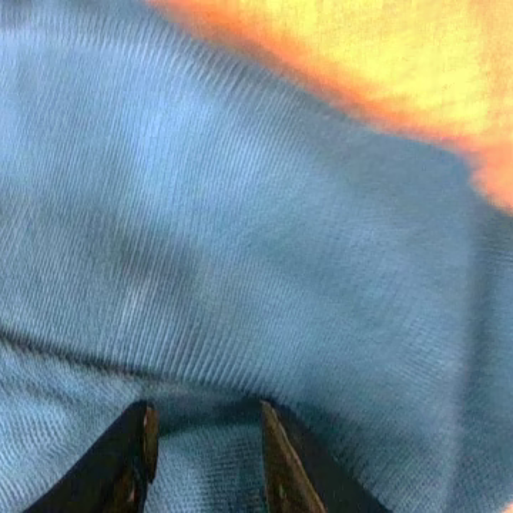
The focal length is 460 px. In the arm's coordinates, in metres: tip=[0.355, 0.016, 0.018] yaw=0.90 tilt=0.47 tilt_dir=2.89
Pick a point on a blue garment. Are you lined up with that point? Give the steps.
Blue garment: at (89, 227)
Spot straight below the gripper: (224, 397)
Offset right in the image: about -0.037 m
Offset up in the image: about 0.042 m
Image right, in the arm's axes = (cos(yaw), sin(yaw)) = (cos(0.90), sin(0.90)) = (0.622, 0.783)
Image up, in the arm's axes = (-sin(yaw), cos(yaw)) = (-0.783, 0.622)
Move = offset right * image right + offset up * image up = -0.037 * (0.622, 0.783) + 0.042 * (-0.783, 0.622) = (-0.056, -0.003) m
Goal = tip + move = (0.355, 0.016) + (-0.056, -0.003) = (0.299, 0.013) m
Length of the move = sqrt((-0.056)^2 + (-0.003)^2) = 0.056 m
Lined up (within 0.02 m)? 0.056 >= 0.02, so no
